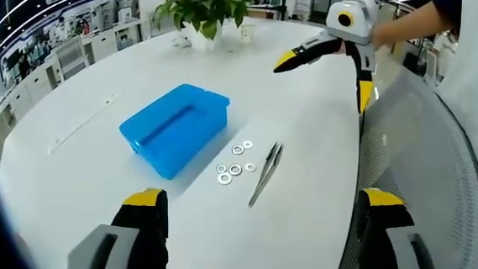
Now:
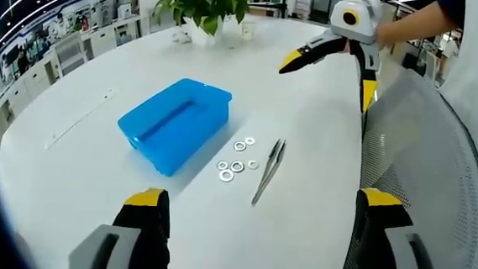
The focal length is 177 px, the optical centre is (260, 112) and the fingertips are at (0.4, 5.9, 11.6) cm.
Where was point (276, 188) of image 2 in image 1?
[273, 190]
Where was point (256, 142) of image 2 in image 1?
[254, 146]
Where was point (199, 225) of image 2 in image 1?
[198, 226]
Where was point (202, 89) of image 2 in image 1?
[201, 94]
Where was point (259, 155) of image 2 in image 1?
[256, 158]
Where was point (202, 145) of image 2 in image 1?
[202, 148]
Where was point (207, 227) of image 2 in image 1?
[206, 228]
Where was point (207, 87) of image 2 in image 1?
[206, 93]
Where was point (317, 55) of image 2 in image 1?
[313, 55]
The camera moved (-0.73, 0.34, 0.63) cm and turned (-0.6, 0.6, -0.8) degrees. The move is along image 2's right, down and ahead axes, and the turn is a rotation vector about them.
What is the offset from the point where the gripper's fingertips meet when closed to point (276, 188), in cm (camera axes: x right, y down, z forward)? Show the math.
In image 1: (273, 190)
Lens distortion: small
Corrected for the turn = (273, 190) rotated by (0.6, -0.6, 0.8) degrees = (270, 188)
Parallax in x = 270 - 276 = -6 px, too small to triangulate
Estimated depth: about 21.9 cm
Right of the camera: about 2.0 cm
Down from the camera: about 10.1 cm
Offset = (right, down, depth) - fingertips = (2.0, 10.1, 21.9) - (0.4, 5.9, 11.6) = (1.6, 4.2, 10.3) cm
Between the fingers? no
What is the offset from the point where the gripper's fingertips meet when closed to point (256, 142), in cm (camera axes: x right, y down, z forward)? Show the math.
In image 1: (254, 146)
Lens distortion: small
Corrected for the turn = (254, 146) rotated by (0.6, -0.6, 0.8) degrees = (252, 144)
Parallax in x = 252 - 256 = -4 px, too small to triangulate
Estimated depth: about 28.4 cm
Right of the camera = (x - centre x) * depth / focal length = (256 - 260) * 28.4 / 177 = -0.6 cm
Down from the camera = (y - centre y) * depth / focal length = (142 - 112) * 28.4 / 177 = 4.8 cm
Offset = (right, down, depth) - fingertips = (-0.6, 4.8, 28.4) - (0.4, 5.9, 11.6) = (-1.0, -1.1, 16.8) cm
Between the fingers? no
